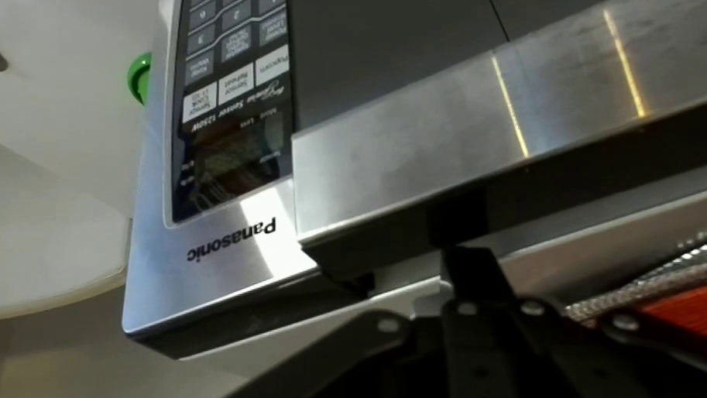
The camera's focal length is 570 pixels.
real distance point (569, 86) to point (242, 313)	0.129 m
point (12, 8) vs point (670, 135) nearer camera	Point (670, 135)
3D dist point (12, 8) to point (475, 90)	0.414 m
